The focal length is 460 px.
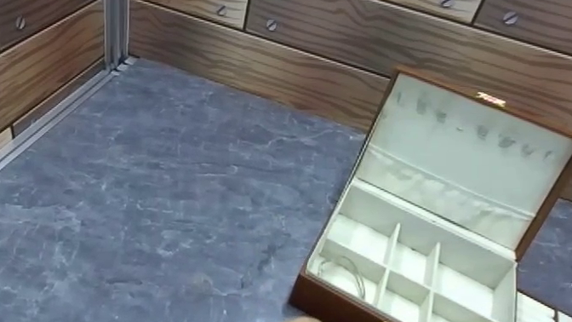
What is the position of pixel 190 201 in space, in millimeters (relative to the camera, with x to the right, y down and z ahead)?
(-131, 54, 636)

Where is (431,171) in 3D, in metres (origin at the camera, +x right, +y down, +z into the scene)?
(0.189, 0.011, 0.621)

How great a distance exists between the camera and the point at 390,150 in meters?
0.63

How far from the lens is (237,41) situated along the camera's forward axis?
2.697 ft

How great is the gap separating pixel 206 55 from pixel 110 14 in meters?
0.19

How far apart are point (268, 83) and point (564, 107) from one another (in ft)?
1.61

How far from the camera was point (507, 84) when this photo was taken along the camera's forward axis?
2.462 feet

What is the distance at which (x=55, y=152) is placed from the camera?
2.136 feet

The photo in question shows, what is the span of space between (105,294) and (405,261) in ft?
1.23

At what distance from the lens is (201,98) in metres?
0.81

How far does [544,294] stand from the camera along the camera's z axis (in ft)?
2.15

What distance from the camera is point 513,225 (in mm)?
608

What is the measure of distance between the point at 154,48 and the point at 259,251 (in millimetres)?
497

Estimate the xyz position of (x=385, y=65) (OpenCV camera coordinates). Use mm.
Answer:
(168, -162, 778)

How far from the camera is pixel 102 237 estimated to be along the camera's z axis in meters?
0.57

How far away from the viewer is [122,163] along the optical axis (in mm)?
659

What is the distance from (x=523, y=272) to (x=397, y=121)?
280 mm
